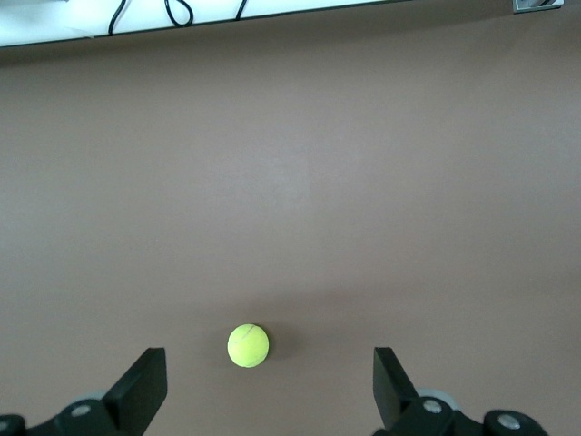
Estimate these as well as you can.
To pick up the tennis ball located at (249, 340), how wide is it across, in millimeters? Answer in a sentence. A gripper closing on the tennis ball located at (249, 340) needs an opening of about 63mm.
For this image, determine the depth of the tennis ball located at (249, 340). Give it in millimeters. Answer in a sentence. In this image, the depth of the tennis ball located at (249, 340) is roughly 555mm.
